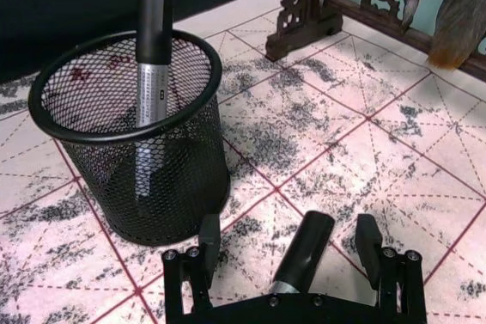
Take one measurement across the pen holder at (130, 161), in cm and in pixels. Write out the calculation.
True size ≈ 12.2 cm
Opposite edges: (120, 34), (137, 243)
Size in the image = √((137 − 120)² + (243 − 34)²) = 210 px
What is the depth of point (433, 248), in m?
0.198
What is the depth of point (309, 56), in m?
0.344
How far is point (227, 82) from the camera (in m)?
0.314
